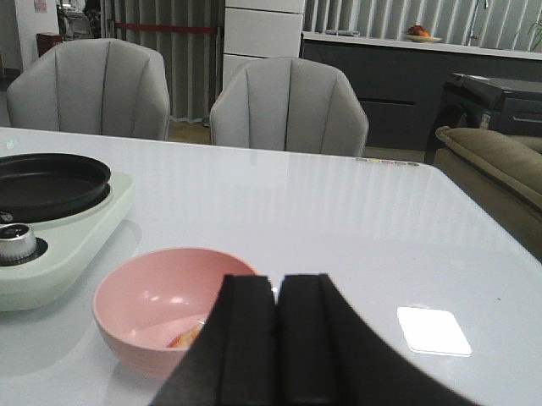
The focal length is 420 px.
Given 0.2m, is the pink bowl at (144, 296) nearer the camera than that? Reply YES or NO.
NO.
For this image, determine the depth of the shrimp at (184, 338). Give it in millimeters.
About 347mm.
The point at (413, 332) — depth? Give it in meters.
About 0.406m.
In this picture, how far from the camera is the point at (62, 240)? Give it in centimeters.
About 39.5cm.
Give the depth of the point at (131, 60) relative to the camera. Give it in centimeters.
About 129.4cm.
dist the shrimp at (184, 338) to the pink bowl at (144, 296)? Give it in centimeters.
About 6.0cm.
